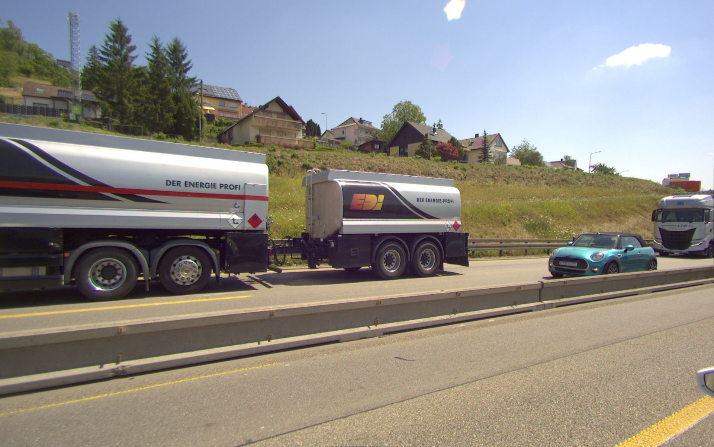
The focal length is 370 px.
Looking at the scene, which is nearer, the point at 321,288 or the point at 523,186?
the point at 321,288

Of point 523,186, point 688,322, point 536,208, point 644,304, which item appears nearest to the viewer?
point 688,322

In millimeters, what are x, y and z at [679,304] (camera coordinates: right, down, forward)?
(6366, 1492, 7286)

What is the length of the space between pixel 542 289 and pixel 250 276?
7.04m

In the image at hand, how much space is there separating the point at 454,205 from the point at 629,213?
39.3m

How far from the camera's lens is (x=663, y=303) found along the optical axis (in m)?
7.36

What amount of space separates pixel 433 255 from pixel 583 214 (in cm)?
3012

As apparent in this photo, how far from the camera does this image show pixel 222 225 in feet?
26.2

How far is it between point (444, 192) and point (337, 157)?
34.6 meters

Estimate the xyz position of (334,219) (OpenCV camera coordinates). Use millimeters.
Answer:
(-717, -172, 10550)

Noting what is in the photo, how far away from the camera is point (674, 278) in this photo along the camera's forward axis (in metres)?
10.1

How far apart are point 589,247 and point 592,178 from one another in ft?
214

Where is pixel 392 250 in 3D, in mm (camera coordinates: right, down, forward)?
(931, 667, 10377)

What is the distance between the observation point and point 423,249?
10.9 metres

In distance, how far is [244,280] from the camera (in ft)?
29.1

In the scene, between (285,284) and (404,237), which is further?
(404,237)

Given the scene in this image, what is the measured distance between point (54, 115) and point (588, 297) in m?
40.3

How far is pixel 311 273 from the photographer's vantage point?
1058cm

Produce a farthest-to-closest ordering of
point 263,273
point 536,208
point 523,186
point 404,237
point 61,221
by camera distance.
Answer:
point 523,186, point 536,208, point 404,237, point 263,273, point 61,221

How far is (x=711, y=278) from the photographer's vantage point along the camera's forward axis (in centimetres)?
1124

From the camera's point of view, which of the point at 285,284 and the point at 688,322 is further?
the point at 285,284

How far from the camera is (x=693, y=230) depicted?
22.0m

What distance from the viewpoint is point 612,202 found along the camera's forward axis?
133 feet
